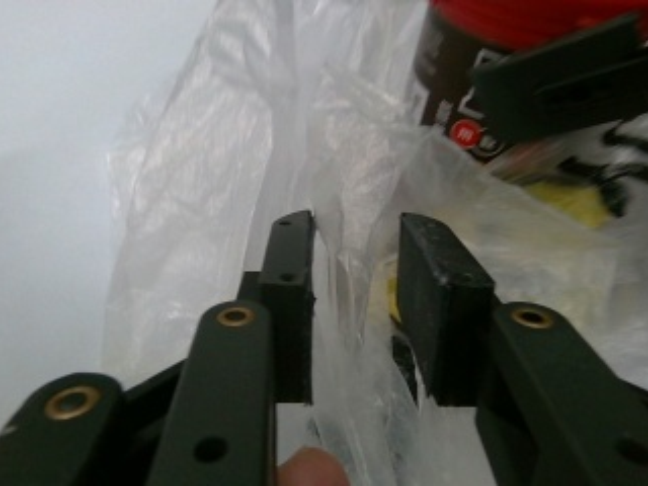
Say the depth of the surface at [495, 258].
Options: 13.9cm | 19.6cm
13.9cm

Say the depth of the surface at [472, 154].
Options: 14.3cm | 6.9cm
14.3cm

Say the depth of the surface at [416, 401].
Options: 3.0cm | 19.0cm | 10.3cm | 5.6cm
10.3cm

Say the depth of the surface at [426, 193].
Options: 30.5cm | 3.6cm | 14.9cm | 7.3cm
14.9cm

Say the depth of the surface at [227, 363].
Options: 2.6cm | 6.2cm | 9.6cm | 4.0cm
6.2cm

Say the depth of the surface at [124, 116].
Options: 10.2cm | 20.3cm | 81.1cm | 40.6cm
20.3cm

